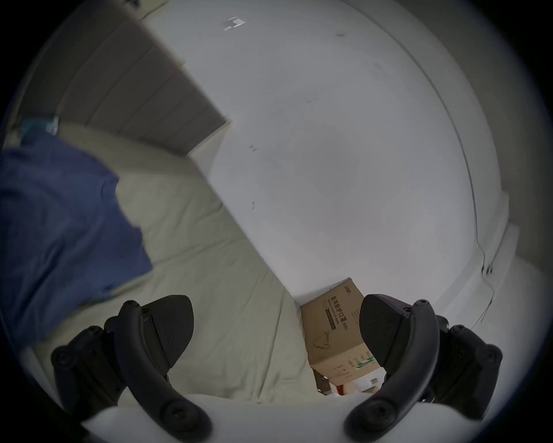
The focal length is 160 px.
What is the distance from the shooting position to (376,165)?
1.057 meters

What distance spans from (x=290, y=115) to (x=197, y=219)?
3.038 ft

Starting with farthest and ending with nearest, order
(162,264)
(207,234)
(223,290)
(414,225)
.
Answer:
(414,225) > (207,234) > (223,290) > (162,264)

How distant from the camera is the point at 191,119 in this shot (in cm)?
66.8

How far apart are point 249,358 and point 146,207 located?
0.555m

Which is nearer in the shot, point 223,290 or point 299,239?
point 223,290

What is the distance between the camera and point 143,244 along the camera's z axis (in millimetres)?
311

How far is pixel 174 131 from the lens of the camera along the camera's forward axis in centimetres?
65.8

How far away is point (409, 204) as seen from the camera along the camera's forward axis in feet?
3.655

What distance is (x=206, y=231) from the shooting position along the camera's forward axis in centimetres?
63.1

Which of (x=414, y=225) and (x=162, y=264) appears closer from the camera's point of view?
(x=162, y=264)

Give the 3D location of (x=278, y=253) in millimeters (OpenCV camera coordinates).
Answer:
(10, 225, 1190)

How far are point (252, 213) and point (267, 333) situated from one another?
76.9cm

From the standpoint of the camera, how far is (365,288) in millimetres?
1270

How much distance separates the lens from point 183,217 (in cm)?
52.5

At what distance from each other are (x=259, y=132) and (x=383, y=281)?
162.4 centimetres

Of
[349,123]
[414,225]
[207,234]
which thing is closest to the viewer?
[207,234]

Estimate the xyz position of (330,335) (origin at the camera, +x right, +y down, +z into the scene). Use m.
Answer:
(0.345, 0.731, 0.861)

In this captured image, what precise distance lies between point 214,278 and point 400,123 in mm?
1705

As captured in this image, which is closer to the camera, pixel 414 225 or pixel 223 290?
pixel 223 290

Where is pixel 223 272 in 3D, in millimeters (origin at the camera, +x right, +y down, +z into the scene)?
(-202, 189, 585)

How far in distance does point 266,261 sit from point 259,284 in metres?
0.342

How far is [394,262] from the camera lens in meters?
1.218
